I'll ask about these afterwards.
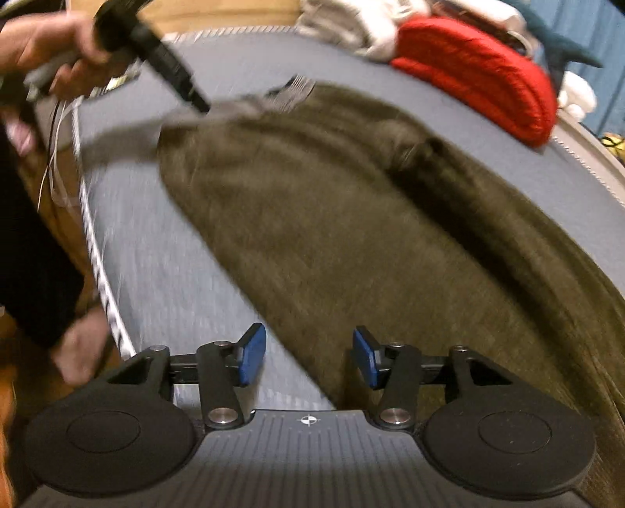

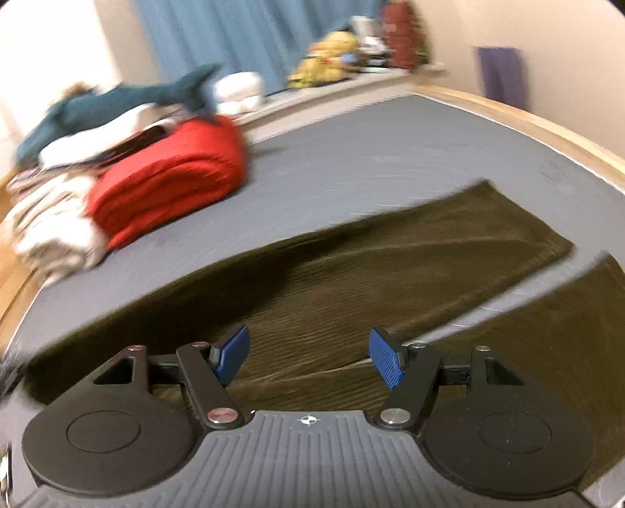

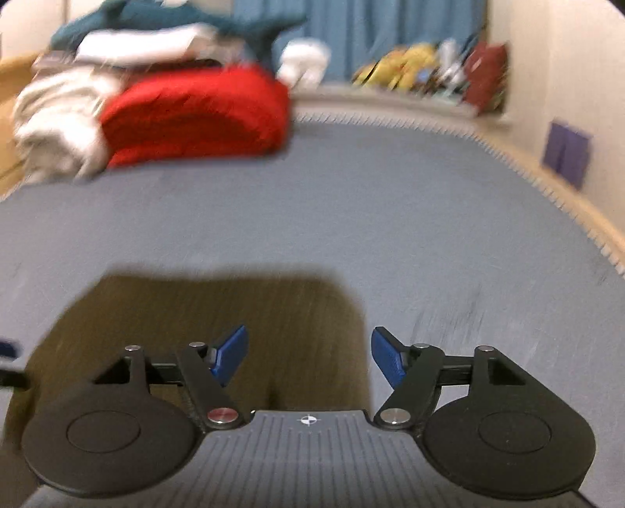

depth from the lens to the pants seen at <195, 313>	24.3 centimeters.
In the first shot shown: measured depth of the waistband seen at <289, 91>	43.3 centimeters.
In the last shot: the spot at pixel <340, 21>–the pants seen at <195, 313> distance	185.7 centimeters.
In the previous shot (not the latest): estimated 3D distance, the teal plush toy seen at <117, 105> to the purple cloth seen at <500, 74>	144.8 centimeters.
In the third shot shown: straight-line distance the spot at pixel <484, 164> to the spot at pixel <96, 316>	101.7 centimeters.
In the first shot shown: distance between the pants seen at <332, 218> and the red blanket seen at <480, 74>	77.9 centimeters.
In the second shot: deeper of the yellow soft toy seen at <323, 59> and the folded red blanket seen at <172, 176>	The yellow soft toy.
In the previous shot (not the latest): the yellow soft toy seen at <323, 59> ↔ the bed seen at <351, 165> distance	88.2 centimeters.
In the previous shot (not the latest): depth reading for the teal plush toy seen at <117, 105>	79.2 centimeters.
